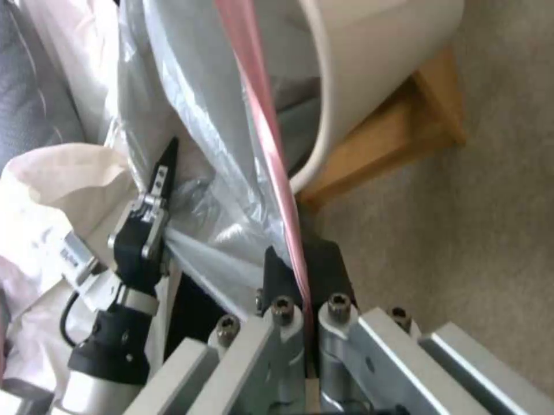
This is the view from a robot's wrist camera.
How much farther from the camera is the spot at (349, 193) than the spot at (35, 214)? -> Approximately 37.4 centimetres
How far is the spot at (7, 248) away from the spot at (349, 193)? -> Approximately 65.4 centimetres
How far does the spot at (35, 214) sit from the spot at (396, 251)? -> Approximately 60.2 centimetres
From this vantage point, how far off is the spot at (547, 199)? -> Approximately 41.3 centimetres
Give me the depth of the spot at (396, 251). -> Approximately 58.0 centimetres
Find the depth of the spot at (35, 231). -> Approximately 35.7 centimetres
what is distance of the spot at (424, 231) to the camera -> Approximately 54.4 centimetres
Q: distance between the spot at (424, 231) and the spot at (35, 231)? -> Approximately 63.0 centimetres
